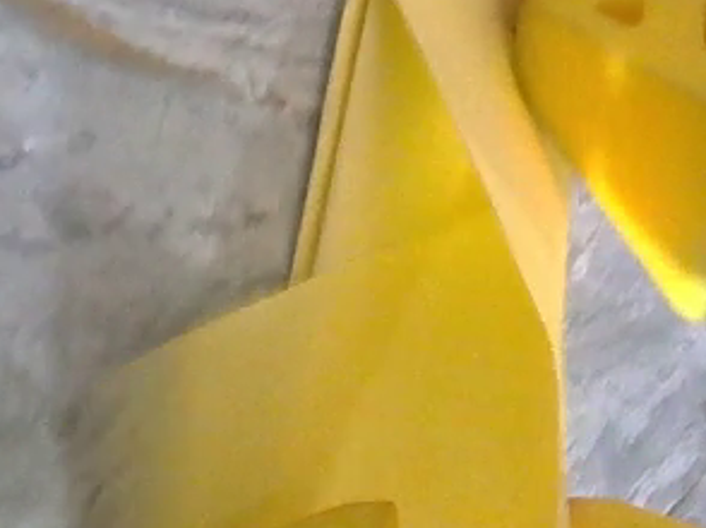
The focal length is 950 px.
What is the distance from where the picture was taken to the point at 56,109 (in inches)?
2.74

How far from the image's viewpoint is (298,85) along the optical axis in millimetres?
88

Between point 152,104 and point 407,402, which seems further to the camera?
point 407,402

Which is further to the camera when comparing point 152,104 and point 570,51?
point 570,51

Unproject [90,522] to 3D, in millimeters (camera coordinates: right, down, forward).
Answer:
(-21, 21, 80)

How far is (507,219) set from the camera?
0.339 feet

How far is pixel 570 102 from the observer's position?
0.11 meters

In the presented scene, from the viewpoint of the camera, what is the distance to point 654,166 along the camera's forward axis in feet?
0.32

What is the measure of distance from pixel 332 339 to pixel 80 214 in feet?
0.11

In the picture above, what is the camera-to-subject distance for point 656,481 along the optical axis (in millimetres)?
191

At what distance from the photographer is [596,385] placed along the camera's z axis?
15.8 cm

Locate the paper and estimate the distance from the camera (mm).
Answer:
(428, 342), 106 mm

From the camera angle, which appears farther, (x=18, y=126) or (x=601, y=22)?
(x=601, y=22)

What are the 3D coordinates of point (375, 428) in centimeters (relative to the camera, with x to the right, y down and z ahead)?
(0.3, 1.8, 10.3)

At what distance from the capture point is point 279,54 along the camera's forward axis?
85mm

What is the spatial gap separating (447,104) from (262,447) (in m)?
0.04

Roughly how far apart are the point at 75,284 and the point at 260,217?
0.02 metres

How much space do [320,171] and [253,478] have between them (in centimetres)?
3.0
